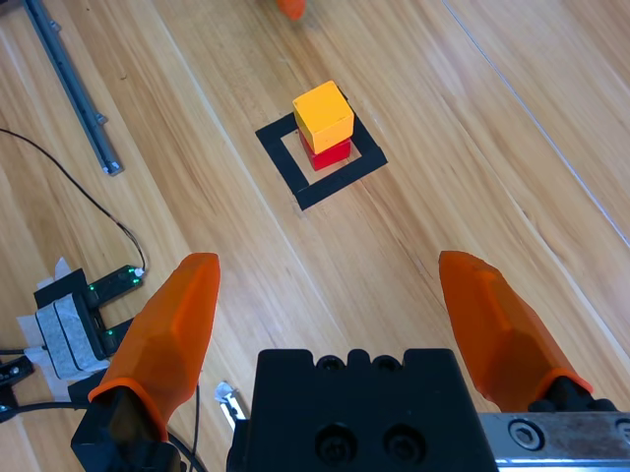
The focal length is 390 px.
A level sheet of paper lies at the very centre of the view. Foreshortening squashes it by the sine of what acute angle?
79°
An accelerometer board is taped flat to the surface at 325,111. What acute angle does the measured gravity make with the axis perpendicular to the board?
3°
